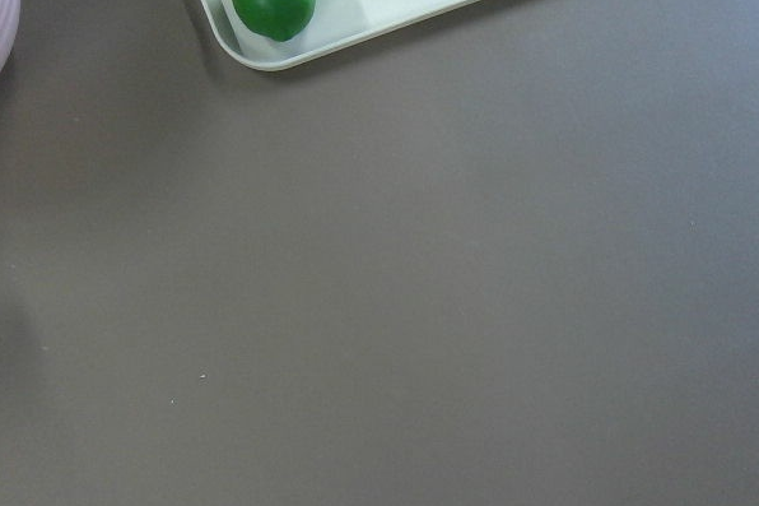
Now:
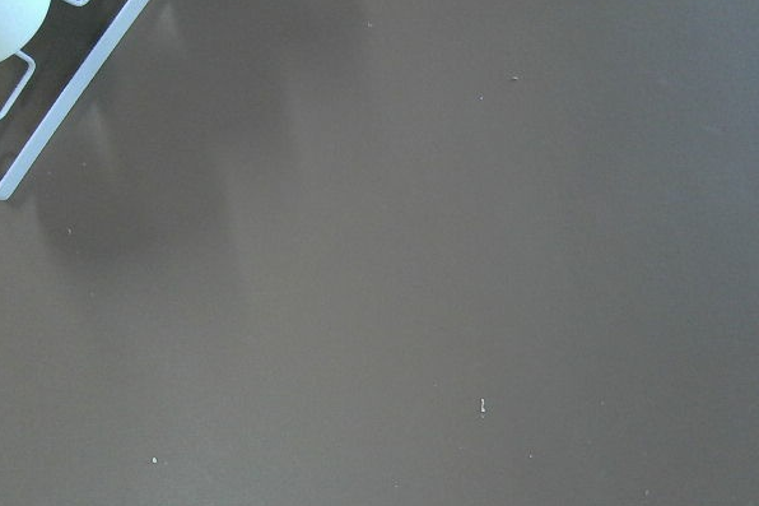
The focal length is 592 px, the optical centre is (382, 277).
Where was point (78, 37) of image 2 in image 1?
out of view
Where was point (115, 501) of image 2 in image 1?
out of view
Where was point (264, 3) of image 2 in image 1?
out of view
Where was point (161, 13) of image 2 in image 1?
out of view
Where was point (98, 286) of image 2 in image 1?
out of view
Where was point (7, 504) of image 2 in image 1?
out of view
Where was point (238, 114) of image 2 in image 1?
out of view
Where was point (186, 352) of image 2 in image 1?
out of view
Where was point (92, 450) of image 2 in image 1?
out of view
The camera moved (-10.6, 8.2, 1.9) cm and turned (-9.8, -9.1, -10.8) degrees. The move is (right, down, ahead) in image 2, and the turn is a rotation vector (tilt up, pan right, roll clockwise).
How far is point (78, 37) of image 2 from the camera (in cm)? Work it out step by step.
Match in image 1: out of view, so can't triangulate
Depth by eye ≈ 35.7 cm
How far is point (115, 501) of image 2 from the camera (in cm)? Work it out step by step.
Match in image 1: out of view, so can't triangulate
Depth by eye ≈ 37.3 cm
